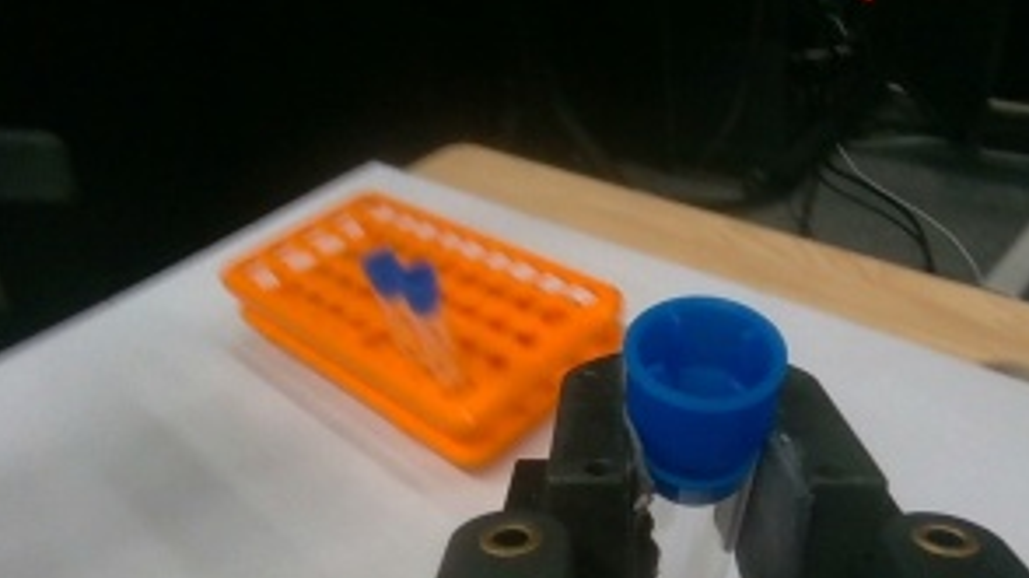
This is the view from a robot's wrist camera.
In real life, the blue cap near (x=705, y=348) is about 2 centimetres long.
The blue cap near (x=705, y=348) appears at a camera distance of 9 centimetres.
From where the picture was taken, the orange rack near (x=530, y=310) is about 41 centimetres away.
